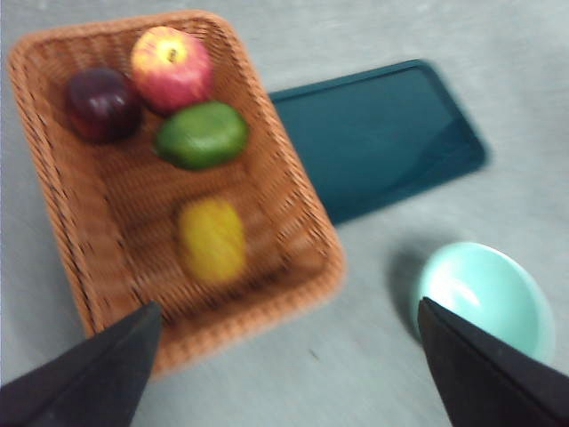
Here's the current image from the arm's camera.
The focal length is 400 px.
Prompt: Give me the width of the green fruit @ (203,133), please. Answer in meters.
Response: 0.055 meters or so.

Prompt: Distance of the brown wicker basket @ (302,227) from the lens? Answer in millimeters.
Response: Somewhere near 350 millimeters.

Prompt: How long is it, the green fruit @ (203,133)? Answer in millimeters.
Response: close to 81 millimeters

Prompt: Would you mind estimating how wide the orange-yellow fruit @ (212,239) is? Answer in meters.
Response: That'd be about 0.053 meters.

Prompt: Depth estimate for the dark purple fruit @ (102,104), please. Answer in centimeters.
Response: The dark purple fruit @ (102,104) sits about 32.8 centimeters away.

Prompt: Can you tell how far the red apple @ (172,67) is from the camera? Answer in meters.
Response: I'd estimate 0.342 meters.

